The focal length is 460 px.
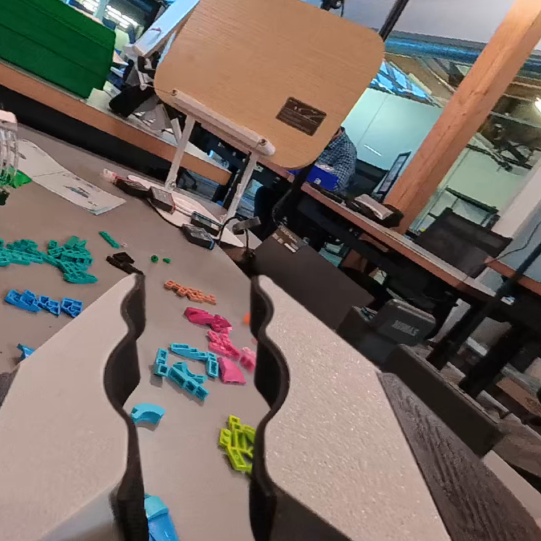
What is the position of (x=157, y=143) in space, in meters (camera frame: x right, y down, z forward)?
(-0.242, -0.250, 0.939)

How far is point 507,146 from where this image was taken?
466.8cm

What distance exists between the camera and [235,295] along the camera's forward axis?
1.851 feet

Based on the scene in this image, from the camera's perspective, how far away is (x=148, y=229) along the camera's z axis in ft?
2.033

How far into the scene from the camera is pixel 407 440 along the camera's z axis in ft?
0.265

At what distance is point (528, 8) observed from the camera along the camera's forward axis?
2.960m

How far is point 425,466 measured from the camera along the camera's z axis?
76 millimetres

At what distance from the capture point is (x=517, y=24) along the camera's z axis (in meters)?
2.983

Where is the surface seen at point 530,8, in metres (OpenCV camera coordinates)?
(1.348, -1.388, 2.953)

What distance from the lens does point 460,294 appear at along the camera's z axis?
1877 millimetres

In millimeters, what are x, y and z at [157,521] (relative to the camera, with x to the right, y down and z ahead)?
(-52, 113, 189)

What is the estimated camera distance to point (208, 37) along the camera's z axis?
818 mm
